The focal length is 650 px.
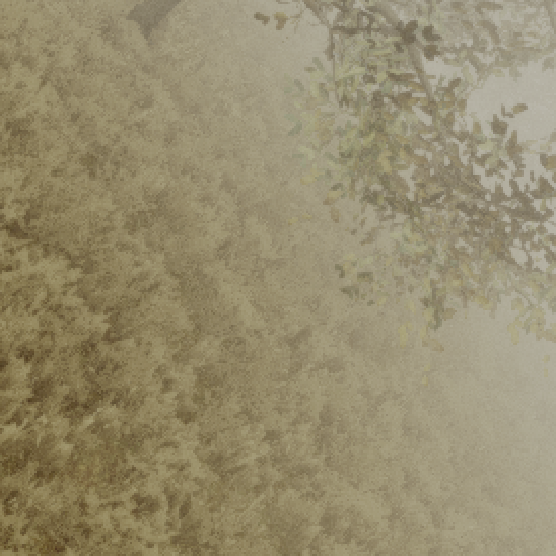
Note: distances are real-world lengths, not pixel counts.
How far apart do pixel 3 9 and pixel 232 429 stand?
4959mm

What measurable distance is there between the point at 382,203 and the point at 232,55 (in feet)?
18.0

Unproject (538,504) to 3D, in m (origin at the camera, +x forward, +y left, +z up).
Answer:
(11.31, -4.51, -3.79)

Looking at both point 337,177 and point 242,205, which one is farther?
point 242,205

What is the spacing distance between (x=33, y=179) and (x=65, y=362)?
172cm

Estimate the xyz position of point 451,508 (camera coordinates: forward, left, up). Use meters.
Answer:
(8.68, -2.28, -2.89)

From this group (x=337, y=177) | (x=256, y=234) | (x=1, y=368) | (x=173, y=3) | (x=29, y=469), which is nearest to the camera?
(x=29, y=469)

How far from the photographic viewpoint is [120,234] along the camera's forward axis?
22.2ft

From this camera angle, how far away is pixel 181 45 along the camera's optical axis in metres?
9.22

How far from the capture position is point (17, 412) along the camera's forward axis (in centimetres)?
493

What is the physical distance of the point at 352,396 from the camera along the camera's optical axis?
8084 mm

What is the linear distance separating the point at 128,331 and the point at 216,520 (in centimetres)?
178

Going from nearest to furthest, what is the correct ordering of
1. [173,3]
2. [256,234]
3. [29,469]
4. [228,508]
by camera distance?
[29,469] → [228,508] → [256,234] → [173,3]

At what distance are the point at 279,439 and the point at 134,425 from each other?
2048 millimetres

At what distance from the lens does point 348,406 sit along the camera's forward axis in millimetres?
8209

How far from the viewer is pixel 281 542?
661 cm

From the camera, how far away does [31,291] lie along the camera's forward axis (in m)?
5.22

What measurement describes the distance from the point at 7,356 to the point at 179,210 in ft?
8.68

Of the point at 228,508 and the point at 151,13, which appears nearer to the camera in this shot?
the point at 228,508

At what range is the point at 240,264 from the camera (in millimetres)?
8143

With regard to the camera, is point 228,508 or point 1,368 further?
point 228,508

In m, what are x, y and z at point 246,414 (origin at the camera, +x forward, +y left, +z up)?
(7.10, 0.26, -1.34)

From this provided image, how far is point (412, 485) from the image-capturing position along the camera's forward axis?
8879 mm
